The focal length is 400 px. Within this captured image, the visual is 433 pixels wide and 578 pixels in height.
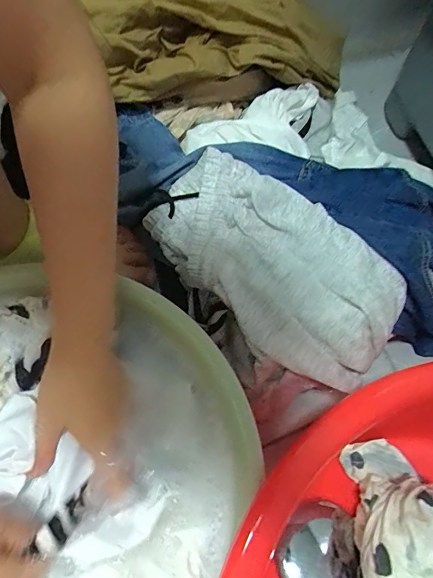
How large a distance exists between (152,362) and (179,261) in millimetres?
127

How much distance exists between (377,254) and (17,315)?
1.200 feet

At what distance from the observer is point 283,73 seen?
475 mm

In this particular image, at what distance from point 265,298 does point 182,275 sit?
0.112m

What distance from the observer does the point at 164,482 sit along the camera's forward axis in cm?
34.9

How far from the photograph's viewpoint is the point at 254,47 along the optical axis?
18.02 inches

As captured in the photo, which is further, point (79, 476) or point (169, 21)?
point (169, 21)

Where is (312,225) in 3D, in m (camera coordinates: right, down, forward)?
(0.102, -0.067, 0.424)

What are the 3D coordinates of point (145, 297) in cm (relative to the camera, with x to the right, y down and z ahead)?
(-6.7, 0.8, 38.0)

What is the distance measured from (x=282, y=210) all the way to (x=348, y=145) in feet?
0.566

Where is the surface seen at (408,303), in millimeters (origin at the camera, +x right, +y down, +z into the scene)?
(211, 16, 441)

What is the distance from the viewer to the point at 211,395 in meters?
0.372

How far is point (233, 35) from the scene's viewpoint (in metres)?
0.447

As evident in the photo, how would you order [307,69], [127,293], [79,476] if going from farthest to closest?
[307,69], [127,293], [79,476]

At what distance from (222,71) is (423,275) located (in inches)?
12.68

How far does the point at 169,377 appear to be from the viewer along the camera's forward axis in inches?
14.95

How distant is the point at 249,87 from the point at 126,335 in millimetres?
351

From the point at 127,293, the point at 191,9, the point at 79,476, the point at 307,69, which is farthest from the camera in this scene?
the point at 307,69

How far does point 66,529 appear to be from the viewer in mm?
318

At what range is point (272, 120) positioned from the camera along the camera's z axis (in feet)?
1.581

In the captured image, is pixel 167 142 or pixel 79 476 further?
pixel 167 142

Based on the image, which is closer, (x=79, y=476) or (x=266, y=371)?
(x=79, y=476)

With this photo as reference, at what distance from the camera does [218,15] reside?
0.435m
